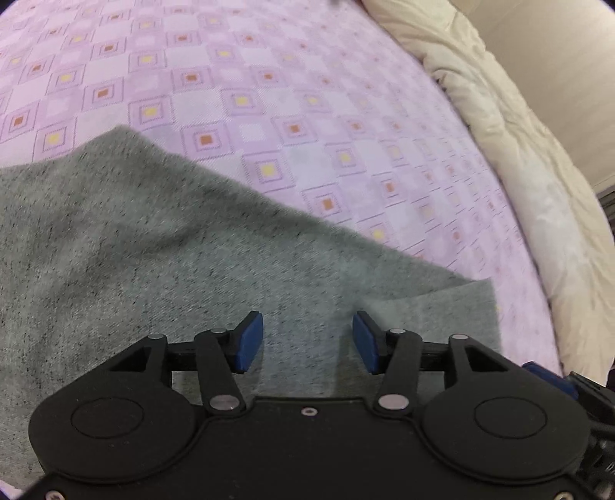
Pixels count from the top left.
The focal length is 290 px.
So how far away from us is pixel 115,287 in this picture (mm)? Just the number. 127
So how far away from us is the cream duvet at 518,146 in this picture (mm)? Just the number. 502
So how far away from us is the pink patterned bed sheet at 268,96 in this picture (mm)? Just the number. 249
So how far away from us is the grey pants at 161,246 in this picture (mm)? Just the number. 147
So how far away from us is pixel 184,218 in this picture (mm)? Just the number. 155
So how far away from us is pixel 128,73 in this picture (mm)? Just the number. 181
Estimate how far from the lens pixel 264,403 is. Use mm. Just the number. 62
